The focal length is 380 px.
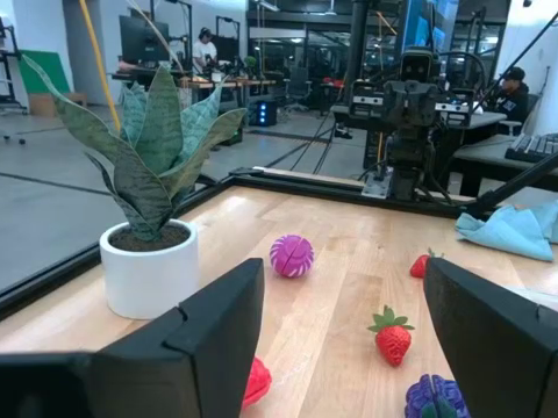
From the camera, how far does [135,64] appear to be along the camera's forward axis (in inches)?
184.58

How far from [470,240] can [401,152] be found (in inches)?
8.17

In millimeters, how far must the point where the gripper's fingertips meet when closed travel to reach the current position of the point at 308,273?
385

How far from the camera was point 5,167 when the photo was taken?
374.7 cm

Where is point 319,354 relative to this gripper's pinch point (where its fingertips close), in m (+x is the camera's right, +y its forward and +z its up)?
(0.018, 0.240, -0.116)

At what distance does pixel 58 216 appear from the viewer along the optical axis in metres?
2.74

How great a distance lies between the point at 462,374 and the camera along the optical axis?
82 mm

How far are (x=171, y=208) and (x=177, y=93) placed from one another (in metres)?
0.11

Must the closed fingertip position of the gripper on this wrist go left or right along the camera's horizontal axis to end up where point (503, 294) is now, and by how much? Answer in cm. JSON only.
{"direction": "right", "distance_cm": 2.7}

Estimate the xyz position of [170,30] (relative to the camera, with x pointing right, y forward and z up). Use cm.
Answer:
(-133.5, 479.9, 221.3)

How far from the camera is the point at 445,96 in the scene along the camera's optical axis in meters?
0.55

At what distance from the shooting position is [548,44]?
124.51 inches

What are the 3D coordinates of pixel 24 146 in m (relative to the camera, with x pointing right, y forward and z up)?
(-2.888, 4.554, 0.710)

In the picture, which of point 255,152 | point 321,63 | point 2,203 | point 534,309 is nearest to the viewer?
point 534,309

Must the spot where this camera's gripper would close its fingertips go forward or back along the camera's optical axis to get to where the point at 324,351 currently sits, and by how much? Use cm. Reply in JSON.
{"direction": "forward", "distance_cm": 24.4}

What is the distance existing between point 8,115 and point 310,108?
158.37 inches

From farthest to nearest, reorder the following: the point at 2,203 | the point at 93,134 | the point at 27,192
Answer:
the point at 27,192
the point at 2,203
the point at 93,134

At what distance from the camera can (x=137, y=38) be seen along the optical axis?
4.63 m

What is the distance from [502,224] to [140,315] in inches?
21.91

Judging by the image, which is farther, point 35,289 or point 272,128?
point 272,128

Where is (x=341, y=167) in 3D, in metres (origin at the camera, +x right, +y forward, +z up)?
(0.519, 3.089, 0.341)

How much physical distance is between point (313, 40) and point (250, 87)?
1024mm

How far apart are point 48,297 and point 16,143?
16.823 ft

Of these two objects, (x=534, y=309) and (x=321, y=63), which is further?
(x=321, y=63)

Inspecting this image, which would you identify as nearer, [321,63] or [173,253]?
[173,253]

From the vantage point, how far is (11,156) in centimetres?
414.9

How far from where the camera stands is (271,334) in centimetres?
37.4
